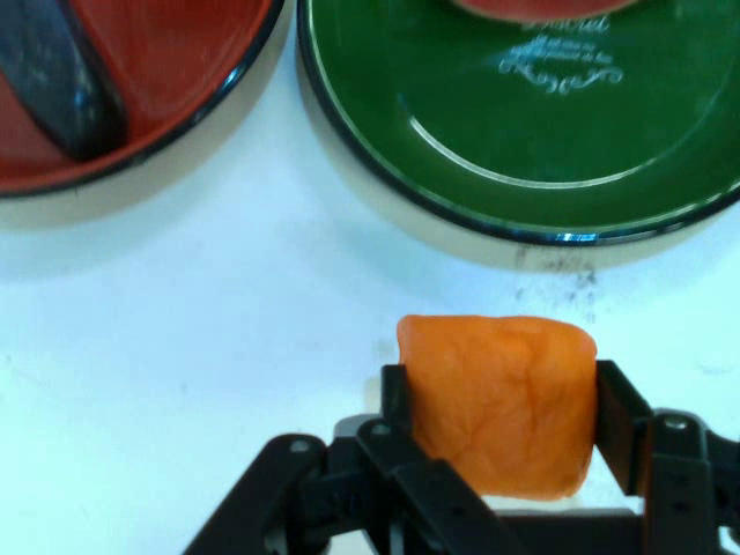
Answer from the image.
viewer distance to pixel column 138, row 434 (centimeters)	29.9
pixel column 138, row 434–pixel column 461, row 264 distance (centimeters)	15.6
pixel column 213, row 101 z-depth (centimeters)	29.1
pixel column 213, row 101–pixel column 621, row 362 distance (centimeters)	20.0
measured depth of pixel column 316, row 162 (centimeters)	32.0
